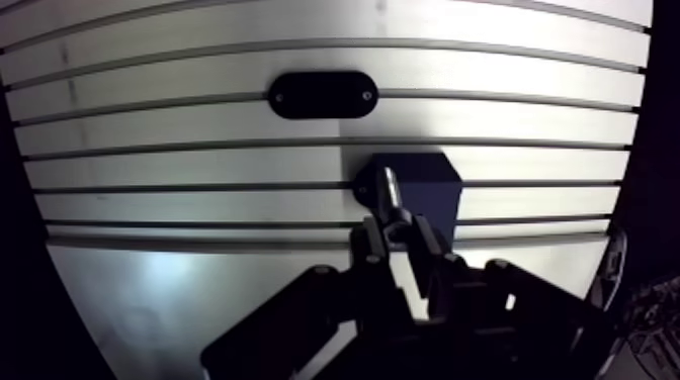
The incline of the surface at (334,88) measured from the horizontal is 3°.
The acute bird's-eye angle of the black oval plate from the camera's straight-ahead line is 89°.
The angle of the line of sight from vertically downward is 26°.
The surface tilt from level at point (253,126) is 0°.
